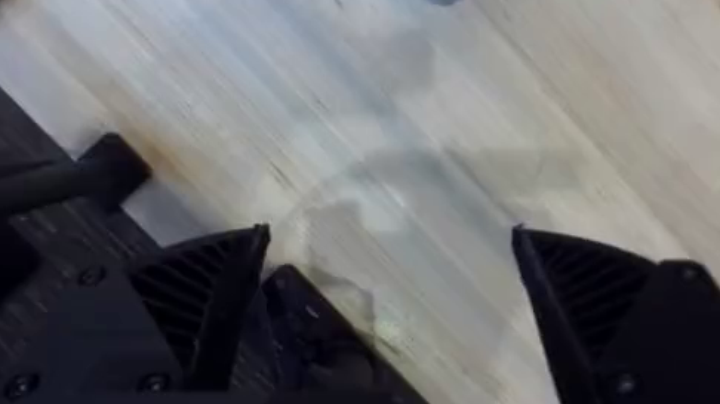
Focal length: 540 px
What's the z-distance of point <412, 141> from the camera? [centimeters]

~42.5cm

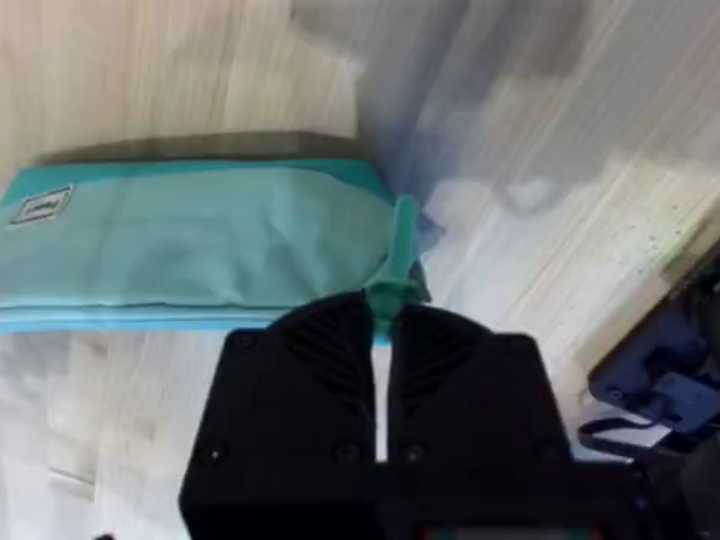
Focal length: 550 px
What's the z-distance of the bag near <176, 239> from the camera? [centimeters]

~23.9cm

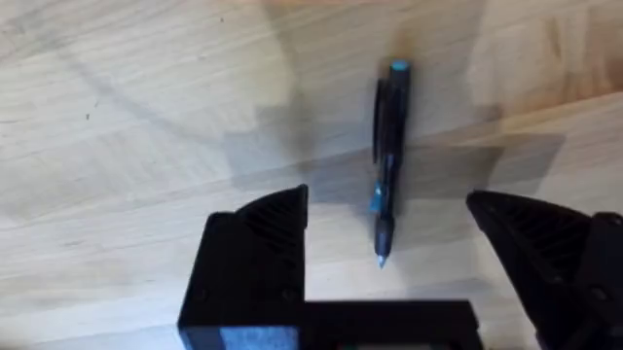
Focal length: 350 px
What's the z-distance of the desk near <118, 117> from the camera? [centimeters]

~19.2cm

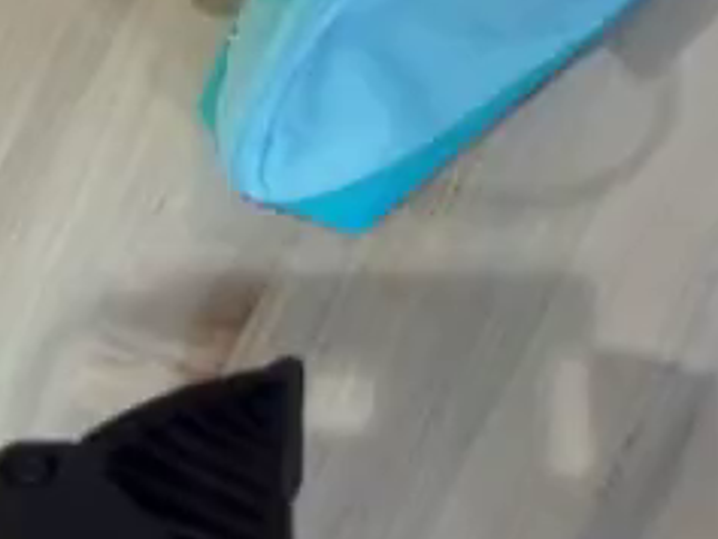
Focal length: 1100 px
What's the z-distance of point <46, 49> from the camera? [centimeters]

~40.1cm

